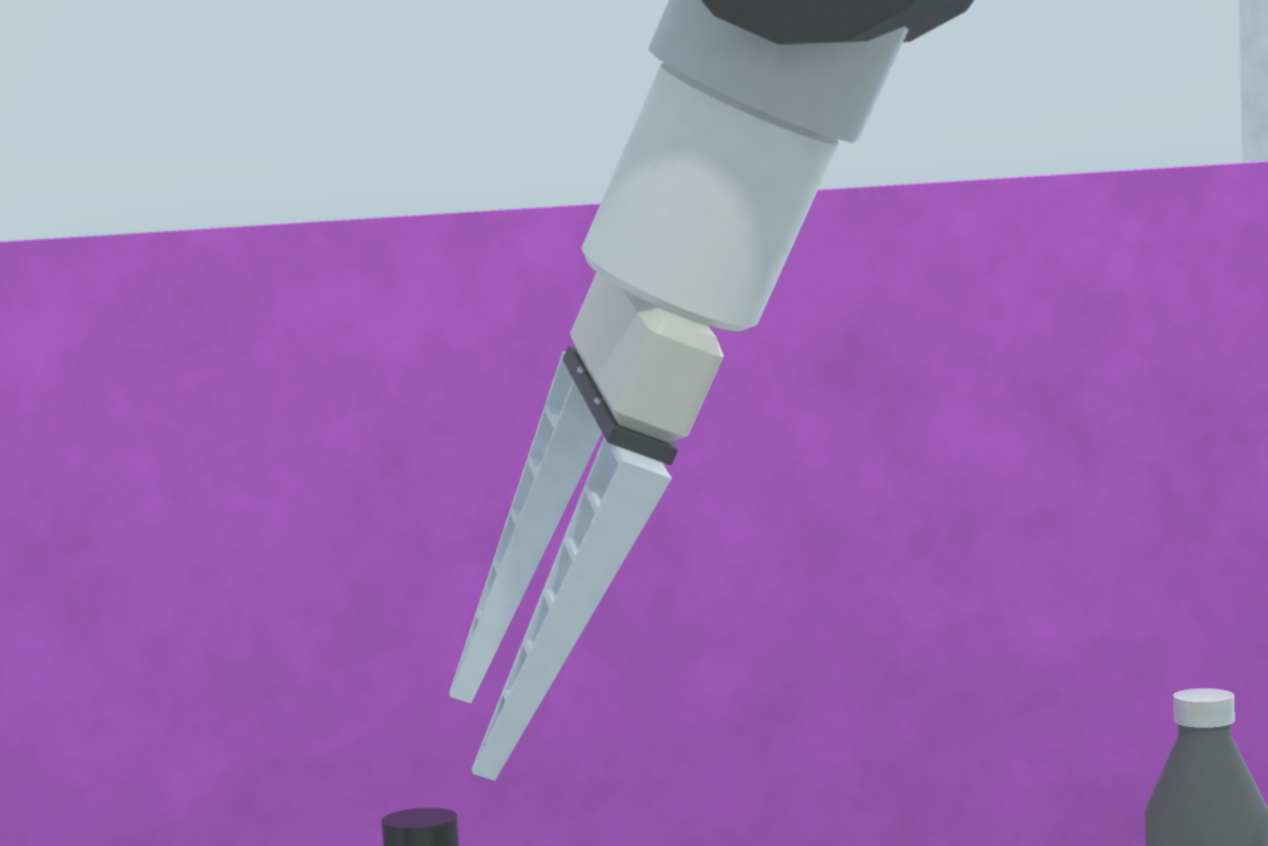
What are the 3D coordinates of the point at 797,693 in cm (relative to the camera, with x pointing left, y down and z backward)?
(-9.7, 16.1, -161.2)

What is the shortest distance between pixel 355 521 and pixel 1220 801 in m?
0.500

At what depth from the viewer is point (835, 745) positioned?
5.324 ft

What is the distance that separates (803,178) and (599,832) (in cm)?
79.0

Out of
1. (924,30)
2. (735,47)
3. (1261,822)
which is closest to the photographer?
(735,47)

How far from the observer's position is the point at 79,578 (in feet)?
4.855

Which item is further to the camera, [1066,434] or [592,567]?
[1066,434]

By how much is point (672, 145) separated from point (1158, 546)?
88.9cm

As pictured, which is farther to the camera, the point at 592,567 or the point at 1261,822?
the point at 1261,822

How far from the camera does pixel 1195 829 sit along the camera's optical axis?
133.8 centimetres

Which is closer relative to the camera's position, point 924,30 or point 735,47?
point 735,47

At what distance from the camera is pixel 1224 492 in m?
1.683

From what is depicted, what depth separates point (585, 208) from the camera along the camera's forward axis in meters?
1.543

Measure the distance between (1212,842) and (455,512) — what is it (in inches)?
18.23

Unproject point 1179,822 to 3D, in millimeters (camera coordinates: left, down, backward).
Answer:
(-270, 198, -1342)

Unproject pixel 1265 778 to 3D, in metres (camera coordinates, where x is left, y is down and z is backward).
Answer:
(-0.399, 0.224, -1.712)

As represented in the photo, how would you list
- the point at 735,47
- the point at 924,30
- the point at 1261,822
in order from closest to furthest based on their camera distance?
the point at 735,47
the point at 924,30
the point at 1261,822

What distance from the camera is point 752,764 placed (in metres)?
1.608

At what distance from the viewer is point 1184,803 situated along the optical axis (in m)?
1.344

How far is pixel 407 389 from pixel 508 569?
1.924ft

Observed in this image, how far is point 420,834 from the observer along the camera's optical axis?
3.462ft

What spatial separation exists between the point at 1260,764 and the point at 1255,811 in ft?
1.236

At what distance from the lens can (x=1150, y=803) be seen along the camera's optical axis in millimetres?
1364
